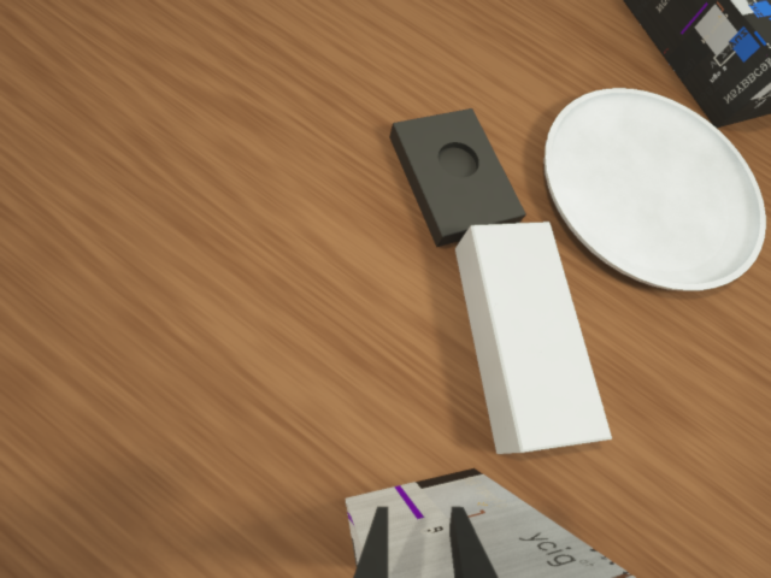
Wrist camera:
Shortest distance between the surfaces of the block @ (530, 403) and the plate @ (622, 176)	0.028 m
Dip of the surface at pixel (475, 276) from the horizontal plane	89°
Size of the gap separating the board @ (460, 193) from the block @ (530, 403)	0.005 m
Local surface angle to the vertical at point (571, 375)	90°
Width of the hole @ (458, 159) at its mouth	0.029 m
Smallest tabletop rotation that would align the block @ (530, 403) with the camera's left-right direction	82°
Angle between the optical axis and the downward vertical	23°
